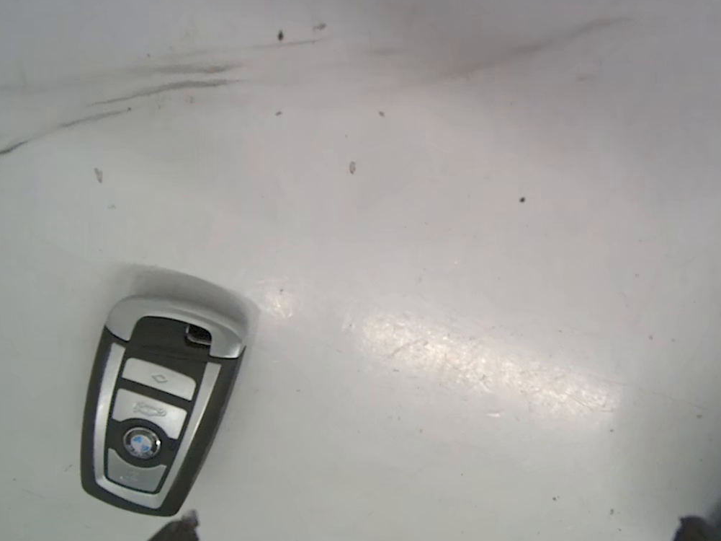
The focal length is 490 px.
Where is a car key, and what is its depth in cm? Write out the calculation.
Pixel: (169, 354)
Endpoints: (89, 382), (218, 425)
Span in pixels = sqrt((218 - 89)^2 + (425 - 382)^2) = 136 px
Actual span: about 3.9 cm
Distance from the camera = focal length * actual span / span in pixels = 490 * 3.9 / 136 = 14.1 cm
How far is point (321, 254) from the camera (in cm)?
14.7
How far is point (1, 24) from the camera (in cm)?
12.3
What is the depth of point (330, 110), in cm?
13.2
